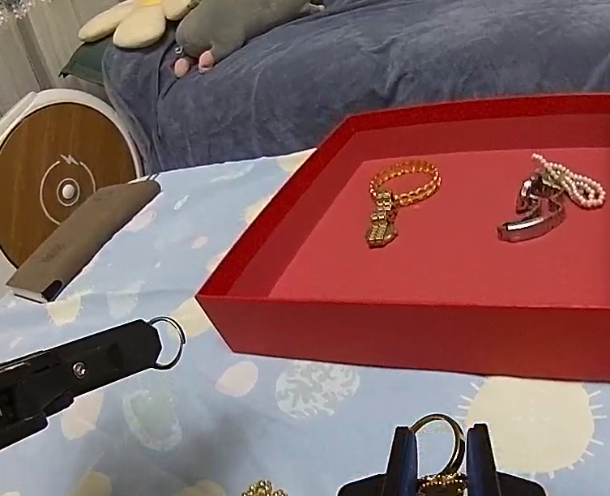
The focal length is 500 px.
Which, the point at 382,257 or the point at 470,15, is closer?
the point at 382,257

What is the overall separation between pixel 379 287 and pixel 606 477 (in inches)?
7.24

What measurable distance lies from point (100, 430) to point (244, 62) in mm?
974

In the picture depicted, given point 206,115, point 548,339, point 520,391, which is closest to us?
point 548,339

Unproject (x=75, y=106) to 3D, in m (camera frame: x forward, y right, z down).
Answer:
(1.161, -0.609, -0.368)

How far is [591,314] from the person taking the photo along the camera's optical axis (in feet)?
0.563

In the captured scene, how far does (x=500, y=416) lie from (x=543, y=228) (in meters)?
0.138

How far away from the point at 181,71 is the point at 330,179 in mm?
1018

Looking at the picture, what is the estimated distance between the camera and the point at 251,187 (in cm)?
51.3

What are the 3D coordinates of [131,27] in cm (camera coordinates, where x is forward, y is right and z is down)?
(125.4, -51.9, -61.6)

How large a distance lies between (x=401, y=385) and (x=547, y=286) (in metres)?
0.100

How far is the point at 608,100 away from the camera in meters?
0.319

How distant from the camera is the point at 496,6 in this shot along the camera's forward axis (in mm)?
823

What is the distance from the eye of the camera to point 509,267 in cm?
28.0

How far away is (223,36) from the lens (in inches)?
46.96

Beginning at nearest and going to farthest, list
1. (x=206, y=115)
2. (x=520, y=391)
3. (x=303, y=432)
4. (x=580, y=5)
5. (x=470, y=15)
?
(x=520, y=391)
(x=303, y=432)
(x=580, y=5)
(x=470, y=15)
(x=206, y=115)

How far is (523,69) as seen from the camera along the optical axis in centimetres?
72.9

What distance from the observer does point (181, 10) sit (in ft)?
4.061

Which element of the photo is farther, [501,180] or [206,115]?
[206,115]

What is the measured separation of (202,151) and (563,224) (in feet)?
3.434

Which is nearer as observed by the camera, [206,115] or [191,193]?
[191,193]

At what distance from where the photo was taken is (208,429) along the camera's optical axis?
27.3cm

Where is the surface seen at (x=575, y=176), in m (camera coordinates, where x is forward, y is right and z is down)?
(0.306, 0.183, -0.054)
